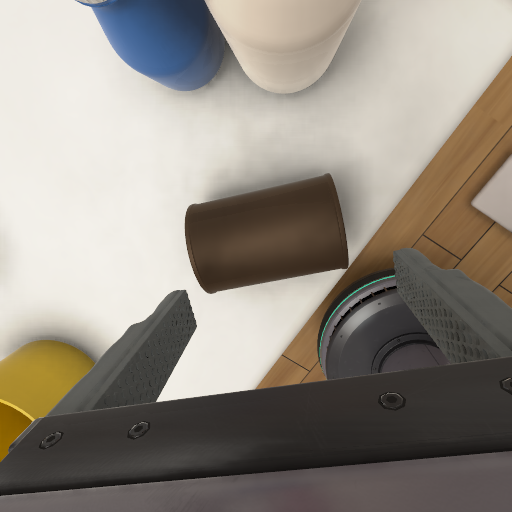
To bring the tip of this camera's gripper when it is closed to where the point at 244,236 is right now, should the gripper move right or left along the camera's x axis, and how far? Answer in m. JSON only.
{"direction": "left", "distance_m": 0.025}

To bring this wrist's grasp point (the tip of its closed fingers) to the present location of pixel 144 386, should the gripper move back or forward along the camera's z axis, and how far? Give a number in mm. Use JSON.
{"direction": "back", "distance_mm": 54}

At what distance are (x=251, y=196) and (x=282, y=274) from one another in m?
0.056

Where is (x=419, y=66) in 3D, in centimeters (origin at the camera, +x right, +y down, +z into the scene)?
(11.3, -13.0, 23.4)

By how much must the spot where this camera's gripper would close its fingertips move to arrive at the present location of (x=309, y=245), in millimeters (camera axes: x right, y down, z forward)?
(16, -25, 28)

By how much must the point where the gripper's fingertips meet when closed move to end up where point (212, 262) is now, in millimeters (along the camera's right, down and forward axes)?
(-46, -15, 37)

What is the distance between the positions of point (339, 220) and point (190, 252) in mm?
96

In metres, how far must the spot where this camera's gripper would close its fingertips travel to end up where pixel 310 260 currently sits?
0.041

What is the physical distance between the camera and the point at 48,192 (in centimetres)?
28.5

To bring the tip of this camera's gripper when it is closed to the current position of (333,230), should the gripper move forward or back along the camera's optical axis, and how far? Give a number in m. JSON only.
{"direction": "forward", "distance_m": 0.023}

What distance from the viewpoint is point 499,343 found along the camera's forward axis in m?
0.087

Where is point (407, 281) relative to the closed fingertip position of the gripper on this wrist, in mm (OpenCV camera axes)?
(51, -7, -30)

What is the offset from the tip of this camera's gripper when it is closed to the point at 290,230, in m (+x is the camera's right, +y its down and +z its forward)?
(0.004, -0.035, 0.027)

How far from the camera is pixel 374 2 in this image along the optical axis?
0.226 m

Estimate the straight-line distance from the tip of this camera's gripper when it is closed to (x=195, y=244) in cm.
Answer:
7.2

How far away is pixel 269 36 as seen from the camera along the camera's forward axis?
12.8 centimetres

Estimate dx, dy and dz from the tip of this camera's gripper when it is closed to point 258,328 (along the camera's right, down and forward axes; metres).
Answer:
(-0.015, 0.046, 0.122)

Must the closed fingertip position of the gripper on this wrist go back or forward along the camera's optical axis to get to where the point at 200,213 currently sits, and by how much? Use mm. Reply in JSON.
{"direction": "forward", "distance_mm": 44}

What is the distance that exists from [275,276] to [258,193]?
57 mm

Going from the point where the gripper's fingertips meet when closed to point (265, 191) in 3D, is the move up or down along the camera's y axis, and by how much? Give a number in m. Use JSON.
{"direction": "up", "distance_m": 0.062}
